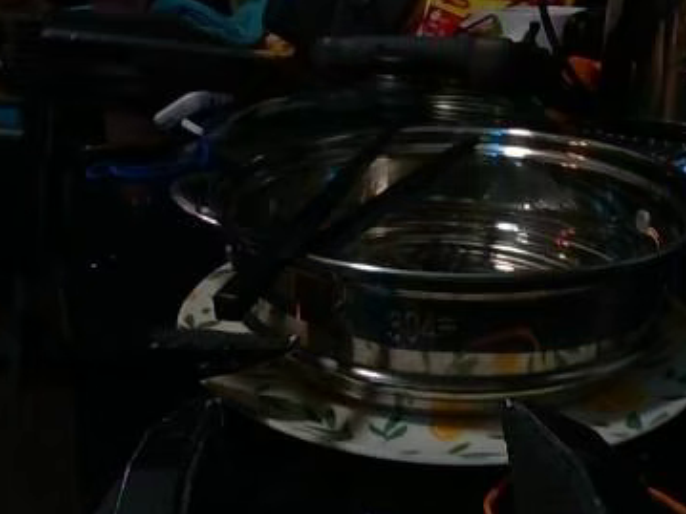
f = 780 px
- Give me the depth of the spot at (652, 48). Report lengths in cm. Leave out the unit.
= 43.4
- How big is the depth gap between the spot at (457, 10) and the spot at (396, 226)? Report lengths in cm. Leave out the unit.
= 43.9
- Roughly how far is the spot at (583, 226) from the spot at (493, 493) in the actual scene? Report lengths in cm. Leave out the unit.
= 13.1
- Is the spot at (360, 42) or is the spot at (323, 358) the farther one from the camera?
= spot at (360, 42)
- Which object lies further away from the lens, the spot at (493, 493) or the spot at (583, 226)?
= spot at (583, 226)
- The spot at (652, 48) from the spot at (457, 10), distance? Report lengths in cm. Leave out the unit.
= 35.1
